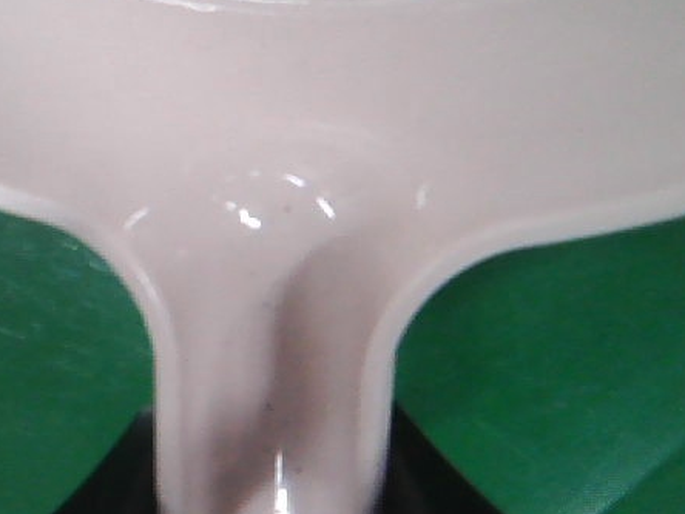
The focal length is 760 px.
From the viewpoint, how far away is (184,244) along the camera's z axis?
0.349ft

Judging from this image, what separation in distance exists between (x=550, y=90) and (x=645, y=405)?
10.0cm

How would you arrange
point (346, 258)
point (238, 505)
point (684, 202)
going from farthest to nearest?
1. point (684, 202)
2. point (346, 258)
3. point (238, 505)

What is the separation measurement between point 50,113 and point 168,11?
36 mm

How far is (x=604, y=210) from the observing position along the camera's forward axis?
0.408 ft

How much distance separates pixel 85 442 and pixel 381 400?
0.404ft

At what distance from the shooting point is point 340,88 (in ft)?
0.379

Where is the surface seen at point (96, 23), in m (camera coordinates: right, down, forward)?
(-0.039, -0.037, 0.119)

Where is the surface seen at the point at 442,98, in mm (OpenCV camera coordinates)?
(14, -23, 113)

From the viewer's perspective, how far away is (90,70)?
109 mm

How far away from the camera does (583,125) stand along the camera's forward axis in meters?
0.111

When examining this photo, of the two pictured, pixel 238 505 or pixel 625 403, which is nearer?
pixel 238 505

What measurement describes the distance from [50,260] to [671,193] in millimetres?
125

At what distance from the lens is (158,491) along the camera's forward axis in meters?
0.093

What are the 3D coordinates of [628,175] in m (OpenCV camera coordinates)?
(0.042, -0.012, 0.118)

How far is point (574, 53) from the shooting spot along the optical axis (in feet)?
0.372

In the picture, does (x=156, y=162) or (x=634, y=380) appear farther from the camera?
(x=634, y=380)

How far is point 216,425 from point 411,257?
36 mm

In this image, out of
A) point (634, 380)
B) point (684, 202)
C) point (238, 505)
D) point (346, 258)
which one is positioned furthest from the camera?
point (634, 380)

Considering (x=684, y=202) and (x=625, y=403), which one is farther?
(x=625, y=403)

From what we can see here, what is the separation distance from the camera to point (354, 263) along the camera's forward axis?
0.107 meters

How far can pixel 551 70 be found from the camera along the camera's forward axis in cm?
11.3

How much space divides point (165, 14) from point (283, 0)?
2.1 centimetres
